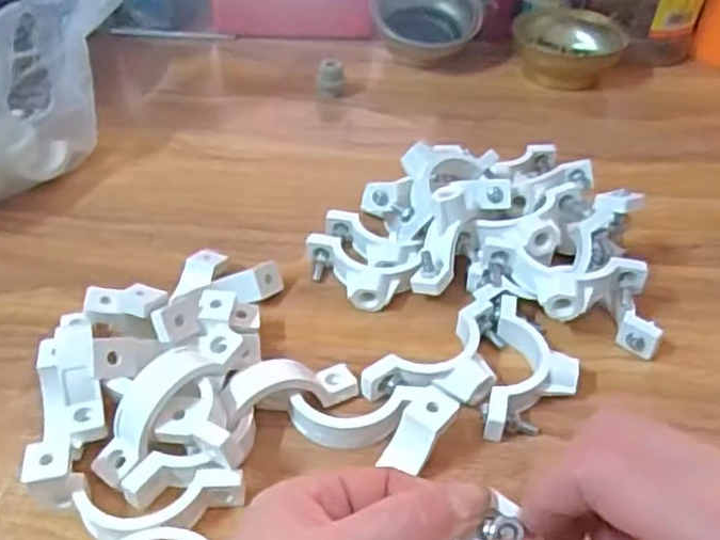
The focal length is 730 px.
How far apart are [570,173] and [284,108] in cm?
24.7

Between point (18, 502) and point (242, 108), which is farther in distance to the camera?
point (242, 108)

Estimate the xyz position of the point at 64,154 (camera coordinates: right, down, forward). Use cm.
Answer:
(-21.2, -8.3, 51.8)

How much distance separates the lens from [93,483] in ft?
1.086

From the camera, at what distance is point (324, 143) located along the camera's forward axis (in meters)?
0.564

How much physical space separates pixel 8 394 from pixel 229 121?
0.946ft

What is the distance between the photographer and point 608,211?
408 mm

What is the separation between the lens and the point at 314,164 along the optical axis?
54.4cm

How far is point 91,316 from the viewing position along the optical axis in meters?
0.368

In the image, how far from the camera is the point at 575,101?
0.641 meters

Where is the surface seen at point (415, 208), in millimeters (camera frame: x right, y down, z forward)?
(34, -38, 451)

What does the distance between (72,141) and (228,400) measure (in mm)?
273

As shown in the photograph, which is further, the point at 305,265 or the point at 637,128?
the point at 637,128

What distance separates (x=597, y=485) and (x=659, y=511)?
0.053ft

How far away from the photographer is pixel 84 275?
17.32 inches

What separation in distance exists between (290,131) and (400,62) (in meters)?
0.152

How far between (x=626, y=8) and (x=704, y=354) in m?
0.423

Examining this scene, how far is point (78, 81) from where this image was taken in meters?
0.508

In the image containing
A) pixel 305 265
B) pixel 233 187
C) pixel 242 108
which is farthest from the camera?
pixel 242 108

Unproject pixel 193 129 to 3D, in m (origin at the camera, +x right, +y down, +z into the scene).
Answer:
(-0.132, -0.111, 0.572)

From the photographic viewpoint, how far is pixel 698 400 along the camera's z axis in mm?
376

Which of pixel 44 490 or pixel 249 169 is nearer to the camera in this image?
pixel 44 490

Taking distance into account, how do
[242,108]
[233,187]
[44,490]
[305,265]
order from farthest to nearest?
[242,108]
[233,187]
[305,265]
[44,490]
